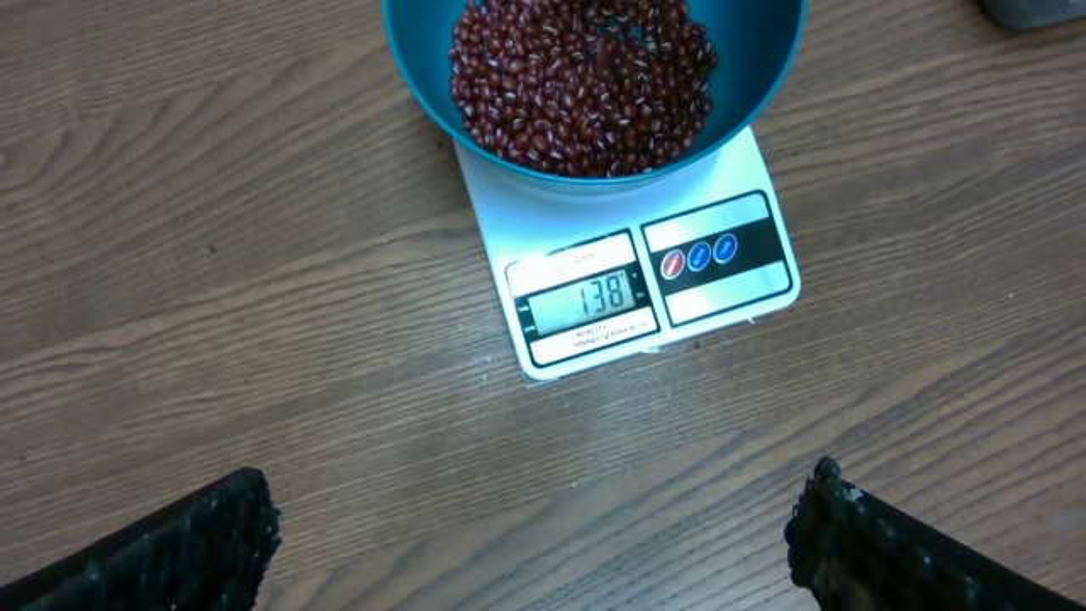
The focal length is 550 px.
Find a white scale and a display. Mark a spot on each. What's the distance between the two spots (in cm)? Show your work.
White scale: pixel (632, 269), depth ≈ 28.4 cm
Display: pixel (594, 297), depth ≈ 28.3 cm
Offset in the image plane ≈ 2.4 cm
Depth offset = 28.4 - 28.3 = 0.1 cm
Distance = √(offset in the image plane² + depth offset²) = √(2.4² + 0.1²) = 2.4 cm
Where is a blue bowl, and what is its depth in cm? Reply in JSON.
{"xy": [755, 26], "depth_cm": 23.5}
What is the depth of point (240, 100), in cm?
31.8
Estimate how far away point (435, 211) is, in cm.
30.8
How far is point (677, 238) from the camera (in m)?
0.28
